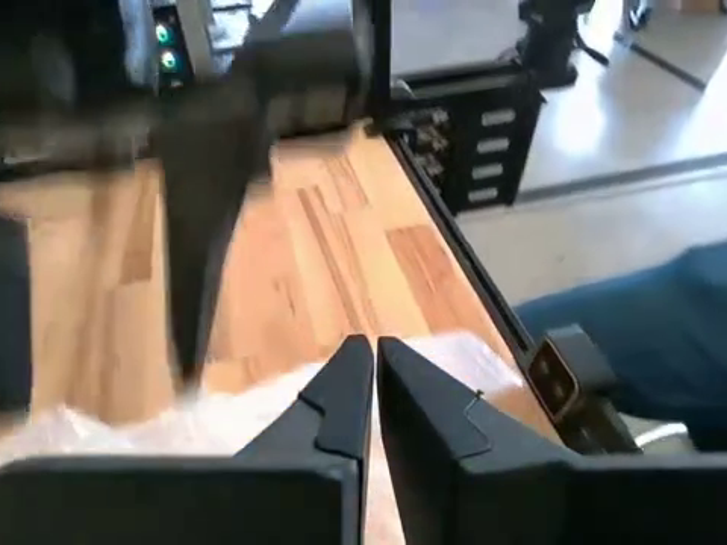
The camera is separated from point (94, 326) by 40 centimetres.
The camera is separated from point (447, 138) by 66 centimetres.
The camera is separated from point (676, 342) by 52 centimetres.
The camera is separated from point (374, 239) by 47 centimetres.
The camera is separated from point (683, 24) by 268 centimetres.
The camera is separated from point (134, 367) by 37 centimetres.
